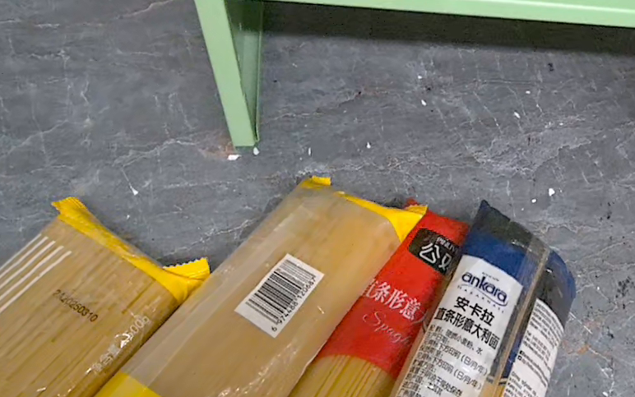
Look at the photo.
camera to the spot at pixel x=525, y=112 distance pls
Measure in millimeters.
410
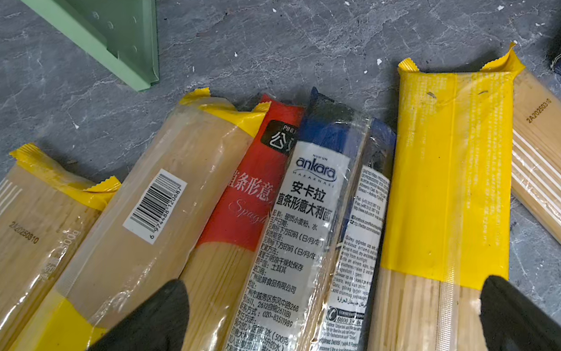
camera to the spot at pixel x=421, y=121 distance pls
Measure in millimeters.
204
